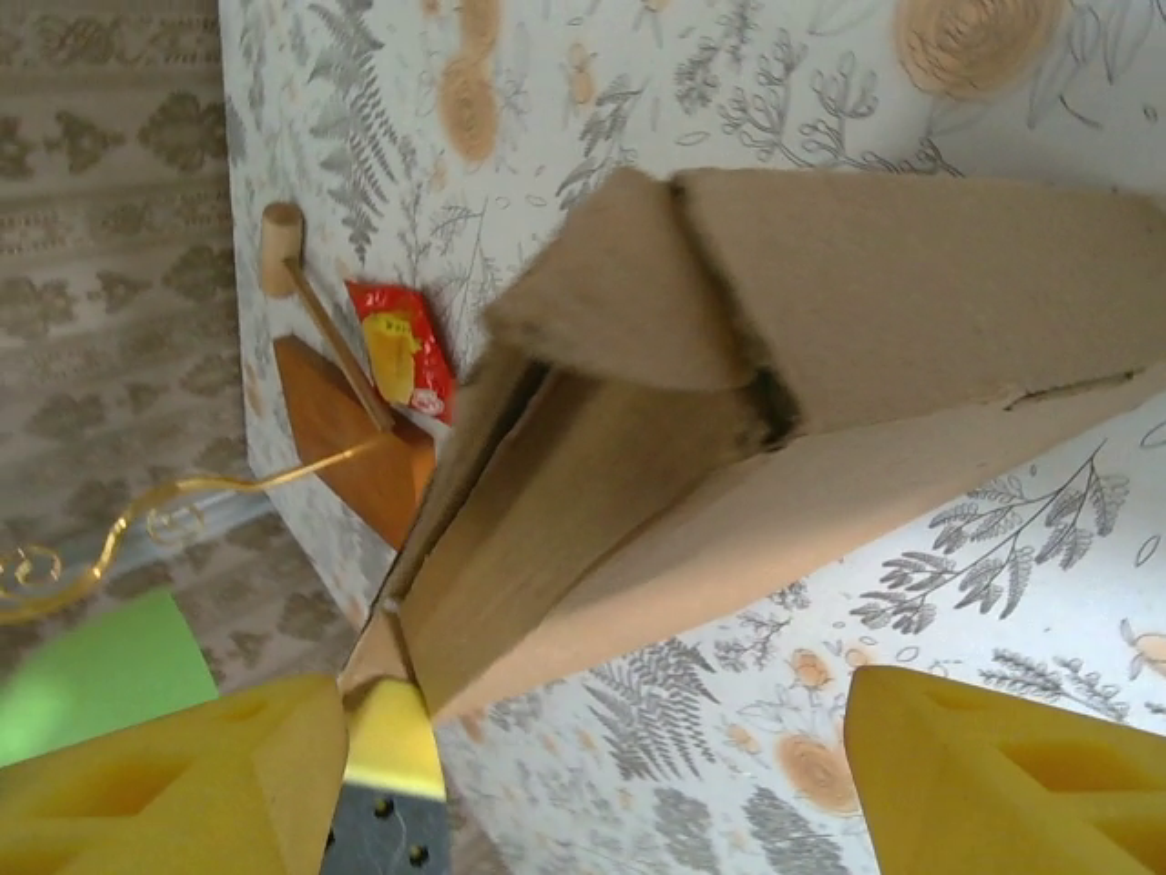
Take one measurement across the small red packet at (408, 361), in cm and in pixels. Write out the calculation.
Physical span: about 8.1 cm
Edge pixels: (386, 285), (423, 413)
Apparent span = sqrt((423 - 386)^2 + (413 - 285)^2) = 133 px
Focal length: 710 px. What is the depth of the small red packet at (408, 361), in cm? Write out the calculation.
Depth = focal length * physical span / apparent span = 710 * 8.1 / 133 = 43.2 cm
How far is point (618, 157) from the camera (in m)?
0.27
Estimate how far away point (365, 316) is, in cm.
44.9
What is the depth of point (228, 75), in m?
0.51
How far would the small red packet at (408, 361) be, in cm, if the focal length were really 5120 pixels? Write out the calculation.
Depth = focal length * physical span / apparent span = 5120 * 8.1 / 133 = 311.8 cm
